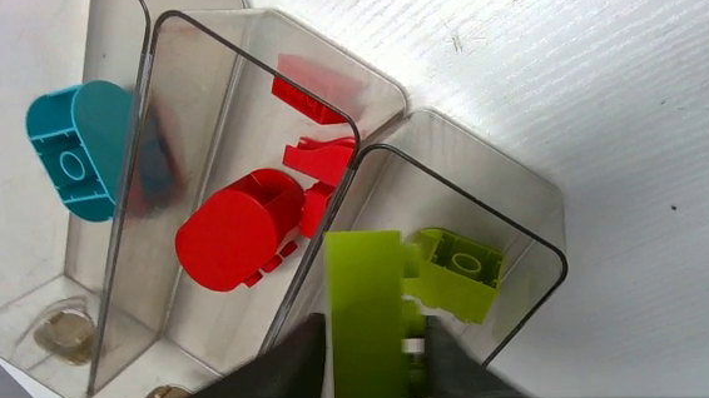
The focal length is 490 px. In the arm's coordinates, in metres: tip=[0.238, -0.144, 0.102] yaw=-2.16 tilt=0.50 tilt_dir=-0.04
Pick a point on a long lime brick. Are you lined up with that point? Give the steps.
Long lime brick: pixel (363, 341)
Where the gripper would land: (373, 325)
Gap right in the picture ≈ 0.002 m
Gap up in the picture ≈ 0.005 m, after correcting for the viewing angle (in raw pixels, the point is below the landing spot)
Picture right, in the arm's axes = (cos(yaw), sin(yaw)) = (cos(-2.16), sin(-2.16)) = (-0.556, -0.831)
Picture up, in the arm's axes = (-sin(yaw), cos(yaw)) = (0.831, -0.556)
Move = gap right · picture right + gap up · picture up = 0.002 · (-0.556, -0.831) + 0.005 · (0.831, -0.556) = (0.003, -0.004) m
Goal = tip + move = (0.238, -0.144) + (0.003, -0.004) = (0.241, -0.148) m
Length of the move = √(0.003² + (-0.004)²) = 0.005 m
Lined up (within 0.02 m)? 0.005 < 0.02, so yes
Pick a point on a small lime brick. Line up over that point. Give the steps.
Small lime brick: pixel (459, 272)
Where the gripper would land: (373, 325)
Gap right in the picture ≈ 0.016 m
Gap up in the picture ≈ -0.011 m, after correcting for the viewing angle (in raw pixels, the point is above the landing spot)
Picture right, in the arm's axes = (cos(yaw), sin(yaw)) = (cos(-2.16), sin(-2.16)) = (-0.556, -0.831)
Picture up, in the arm's axes = (-sin(yaw), cos(yaw)) = (0.831, -0.556)
Move = gap right · picture right + gap up · picture up = 0.016 · (-0.556, -0.831) + (-0.011) · (0.831, -0.556) = (-0.018, -0.007) m
Goal = tip + move = (0.238, -0.144) + (-0.018, -0.007) = (0.220, -0.151) m
Length of the move = √((-0.018)² + (-0.007)²) = 0.019 m
Already lined up (within 0.02 m)? 0.019 < 0.02, so yes
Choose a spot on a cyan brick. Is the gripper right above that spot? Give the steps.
Cyan brick: pixel (77, 147)
Where the gripper would land: (373, 325)
Gap right in the picture ≈ -0.157 m
Gap up in the picture ≈ 0.033 m
Picture right, in the arm's axes = (cos(yaw), sin(yaw)) = (cos(-2.16), sin(-2.16)) = (-0.556, -0.831)
Picture up, in the arm's axes = (-sin(yaw), cos(yaw)) = (0.831, -0.556)
Move = gap right · picture right + gap up · picture up = -0.157 · (-0.556, -0.831) + 0.033 · (0.831, -0.556) = (0.115, 0.112) m
Goal = tip + move = (0.238, -0.144) + (0.115, 0.112) = (0.353, -0.032) m
Length of the move = √(0.115² + 0.112²) = 0.161 m
Lined up (within 0.02 m)? 0.161 ≥ 0.02, so no
